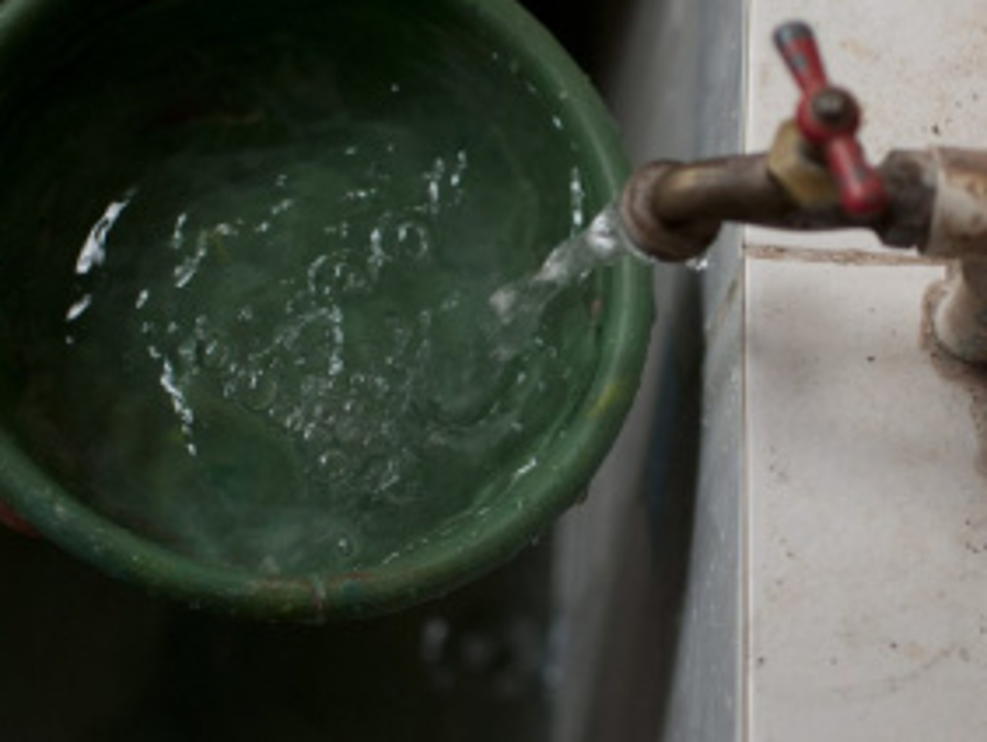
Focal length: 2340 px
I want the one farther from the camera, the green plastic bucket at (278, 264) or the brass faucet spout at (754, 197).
the green plastic bucket

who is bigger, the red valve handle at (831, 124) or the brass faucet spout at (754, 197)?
the brass faucet spout

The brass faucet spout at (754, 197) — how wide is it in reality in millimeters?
22 millimeters

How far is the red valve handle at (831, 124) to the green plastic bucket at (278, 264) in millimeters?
360 millimeters

